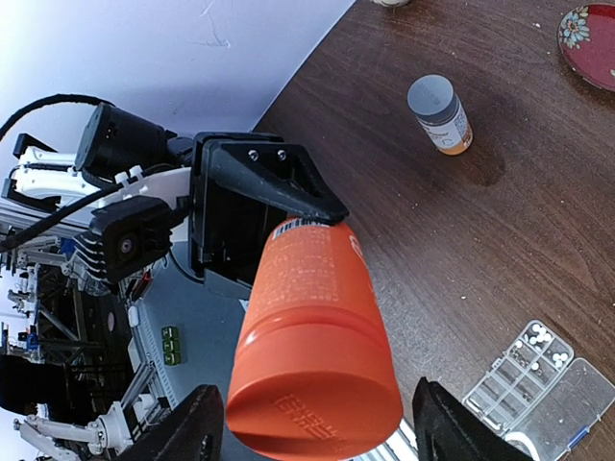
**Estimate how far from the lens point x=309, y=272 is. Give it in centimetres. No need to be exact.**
The camera is 11 cm from point x=309, y=272.

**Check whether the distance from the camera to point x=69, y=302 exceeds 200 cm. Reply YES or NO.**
YES

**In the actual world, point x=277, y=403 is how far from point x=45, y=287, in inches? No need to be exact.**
I'd say 175 in.

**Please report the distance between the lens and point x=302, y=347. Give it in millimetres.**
Point x=302, y=347 sits about 80 mm away.

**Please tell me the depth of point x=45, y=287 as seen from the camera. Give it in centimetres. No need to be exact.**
I'd say 302 cm.

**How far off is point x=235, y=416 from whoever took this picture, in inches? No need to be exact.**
I'd say 3 in.

